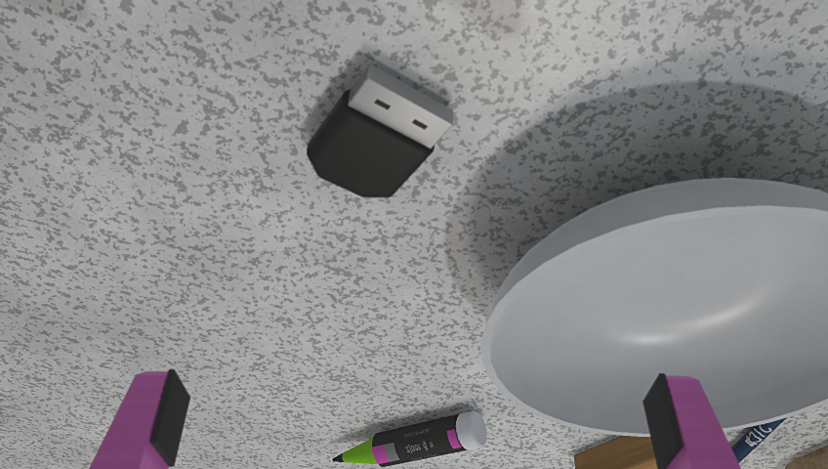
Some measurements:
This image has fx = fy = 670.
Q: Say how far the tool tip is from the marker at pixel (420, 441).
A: 21.8 cm
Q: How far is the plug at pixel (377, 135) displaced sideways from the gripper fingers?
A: left by 1.2 cm
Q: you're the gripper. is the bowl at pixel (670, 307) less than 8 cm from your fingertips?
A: no
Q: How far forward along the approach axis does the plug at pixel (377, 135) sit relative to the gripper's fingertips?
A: 7.9 cm
